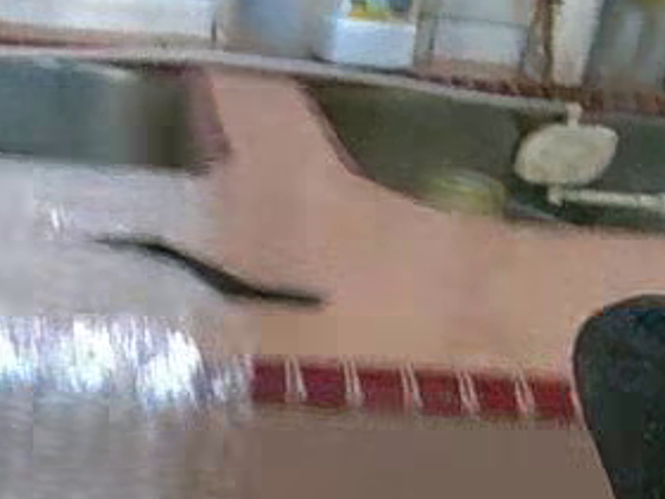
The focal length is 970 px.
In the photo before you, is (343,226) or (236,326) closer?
(236,326)

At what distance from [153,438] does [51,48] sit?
1.654 ft

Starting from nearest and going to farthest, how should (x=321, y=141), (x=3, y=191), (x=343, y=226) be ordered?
(x=3, y=191)
(x=343, y=226)
(x=321, y=141)

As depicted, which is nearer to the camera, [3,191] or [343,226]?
[3,191]

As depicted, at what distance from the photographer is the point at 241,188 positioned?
46.7cm

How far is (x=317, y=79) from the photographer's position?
72.8 centimetres

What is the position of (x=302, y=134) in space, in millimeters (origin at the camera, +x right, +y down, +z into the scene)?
(-20, -70, 586)

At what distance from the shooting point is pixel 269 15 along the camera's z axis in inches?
28.28

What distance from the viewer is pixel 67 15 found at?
2.592 feet

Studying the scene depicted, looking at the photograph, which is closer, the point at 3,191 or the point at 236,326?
the point at 236,326

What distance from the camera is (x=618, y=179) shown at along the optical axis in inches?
32.60

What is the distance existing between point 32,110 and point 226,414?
19.92 inches

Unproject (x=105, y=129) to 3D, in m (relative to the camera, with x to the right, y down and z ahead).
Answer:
(-0.178, -0.094, 0.732)

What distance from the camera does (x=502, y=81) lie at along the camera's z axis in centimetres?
81.3

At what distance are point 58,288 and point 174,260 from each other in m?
0.051

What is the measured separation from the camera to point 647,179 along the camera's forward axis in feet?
2.732

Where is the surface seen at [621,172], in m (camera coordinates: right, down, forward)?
(0.231, -0.063, 0.826)

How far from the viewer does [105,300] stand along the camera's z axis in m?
0.302

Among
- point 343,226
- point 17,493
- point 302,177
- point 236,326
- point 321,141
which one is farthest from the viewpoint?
point 321,141

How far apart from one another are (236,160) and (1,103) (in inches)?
11.59

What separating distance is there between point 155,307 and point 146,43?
20.30 inches

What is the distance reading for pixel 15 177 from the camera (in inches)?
15.19

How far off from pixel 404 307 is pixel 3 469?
0.161 metres
